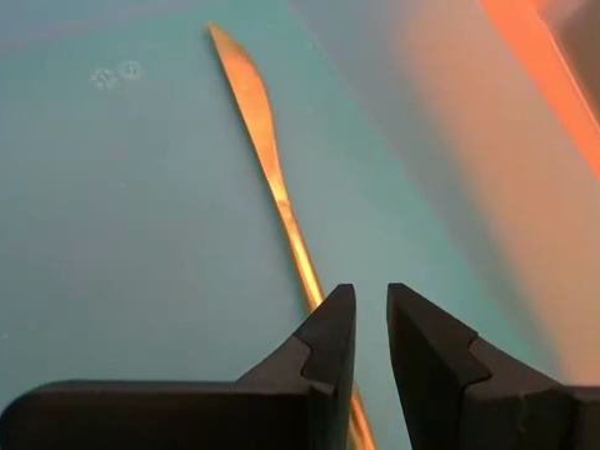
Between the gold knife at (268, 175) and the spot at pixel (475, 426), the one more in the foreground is the spot at pixel (475, 426).
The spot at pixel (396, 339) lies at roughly 0.091 metres from the camera.
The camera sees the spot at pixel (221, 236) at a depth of 0.146 metres.
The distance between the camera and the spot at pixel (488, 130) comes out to 0.233 metres.
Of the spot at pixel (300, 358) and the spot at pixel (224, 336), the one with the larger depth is the spot at pixel (224, 336).
